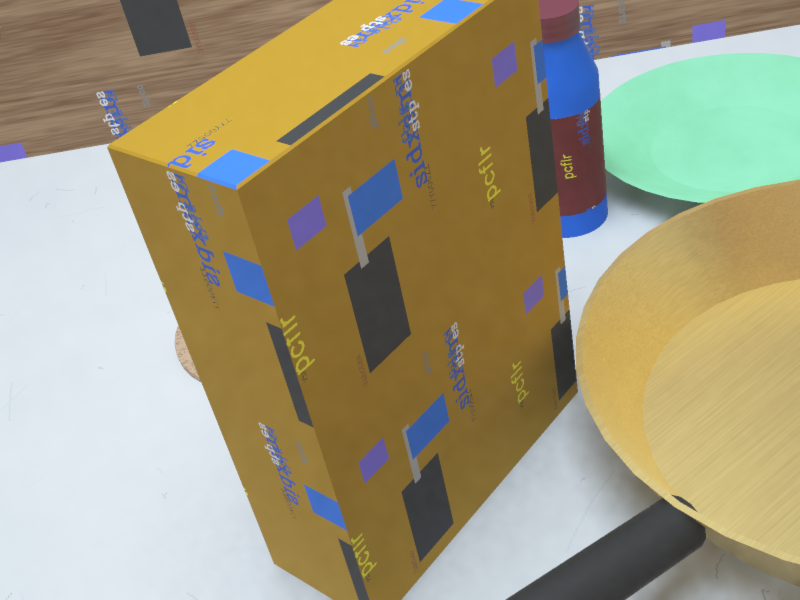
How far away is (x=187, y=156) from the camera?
31.1cm

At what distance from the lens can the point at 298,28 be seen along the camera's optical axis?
0.369 m

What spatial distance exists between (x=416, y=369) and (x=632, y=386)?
0.450ft

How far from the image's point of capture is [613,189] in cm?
62.6

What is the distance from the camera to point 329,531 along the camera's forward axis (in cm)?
39.4

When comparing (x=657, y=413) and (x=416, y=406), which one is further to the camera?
(x=657, y=413)

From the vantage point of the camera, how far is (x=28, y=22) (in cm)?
102.5

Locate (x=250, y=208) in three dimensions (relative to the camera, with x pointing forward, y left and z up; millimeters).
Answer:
(299, 42, 26)

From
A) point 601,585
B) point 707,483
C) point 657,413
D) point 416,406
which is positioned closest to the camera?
point 601,585

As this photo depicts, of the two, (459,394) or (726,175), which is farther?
(726,175)

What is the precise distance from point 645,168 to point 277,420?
33.9cm

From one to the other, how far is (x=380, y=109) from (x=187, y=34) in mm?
760

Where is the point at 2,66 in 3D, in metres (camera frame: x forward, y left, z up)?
(1.052, 0.393, 0.231)

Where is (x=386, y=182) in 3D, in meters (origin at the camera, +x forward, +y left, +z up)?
(0.343, 0.004, 0.038)

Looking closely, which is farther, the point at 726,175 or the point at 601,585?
the point at 726,175

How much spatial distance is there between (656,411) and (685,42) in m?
0.673

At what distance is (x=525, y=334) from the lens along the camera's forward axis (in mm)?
445

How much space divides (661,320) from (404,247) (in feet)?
0.645

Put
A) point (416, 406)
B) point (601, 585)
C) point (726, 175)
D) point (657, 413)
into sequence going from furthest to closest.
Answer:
point (726, 175), point (657, 413), point (416, 406), point (601, 585)

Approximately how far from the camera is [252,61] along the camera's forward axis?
1.163ft

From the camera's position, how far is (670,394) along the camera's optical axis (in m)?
0.485

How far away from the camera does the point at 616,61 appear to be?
74.8 cm

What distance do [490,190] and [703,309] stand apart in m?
0.181
